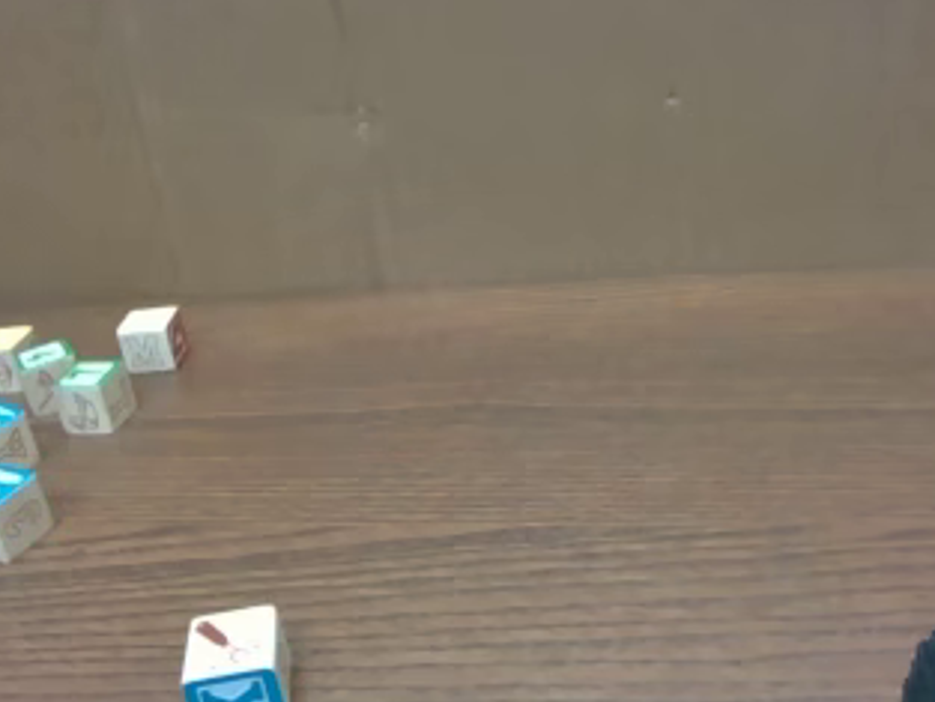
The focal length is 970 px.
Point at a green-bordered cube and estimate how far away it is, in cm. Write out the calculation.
Pixel: (91, 392)
Edge pixels: (95, 359), (95, 434)
Size in pixels = 434 − 359 = 75 px
True size ≈ 4.1 cm
Depth = focal length × true size ÷ size in pixels = 970 × 4.1 ÷ 75 = 53.0 cm
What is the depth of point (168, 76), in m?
0.617
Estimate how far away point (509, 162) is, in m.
0.605
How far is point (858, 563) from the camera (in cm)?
36.3
